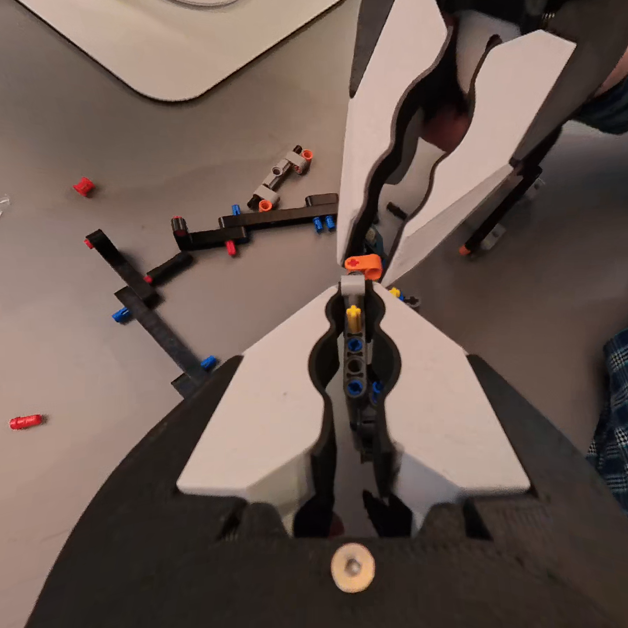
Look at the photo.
Q1. From this vantage point, how far off is the surface at 334,75?
A1. 282 millimeters

Q2. From this vantage point, how far off is the surface at 521,435?
A2. 67 millimeters

Q3. From this vantage point, how far off is the lego assembly near 354,351?
A3. 120 millimeters

Q4. From this vantage point, how far off is the orange connector near 363,264?
A4. 142 millimeters

Q5. From this vantage point, how far off is the surface at 348,448?
A5. 193 millimeters

Q6. From this vantage point, how far off is the surface at 3,72?
A6. 240 millimeters

Q7. farther from camera: the surface at 144,379 or the surface at 86,14?
A7. The surface at 86,14

